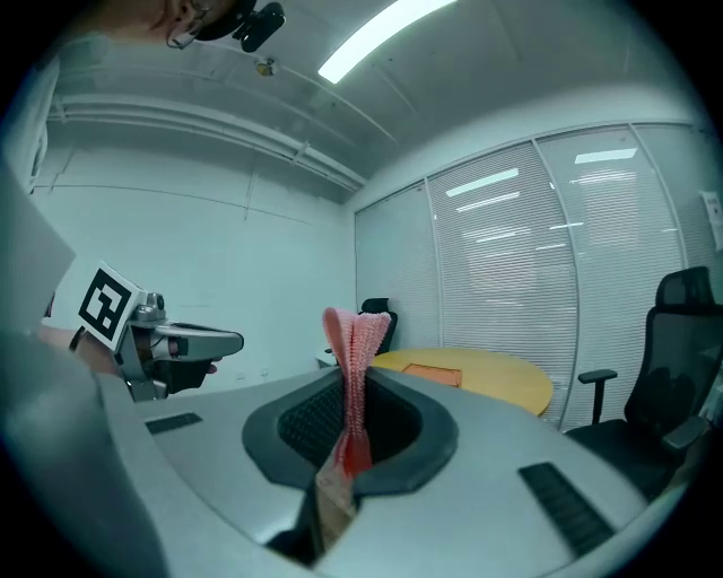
Report the depth value at point (292, 245).
Answer:
about 6.5 feet
Tell me the distance between the box at (432, 371) and point (463, 348).
Answer:
about 2.5 feet
I'd like the distance from the camera to the box at (432, 371).
Answer:
about 2.2 feet
Say whether point (494, 383) is located less than 0.8 feet from the camera that shot this. Answer yes or no.
Answer:
no
distance from camera to point (232, 155)?
Answer:
about 4.9 feet
Estimate depth: point (400, 193).
Answer:
about 6.1 feet
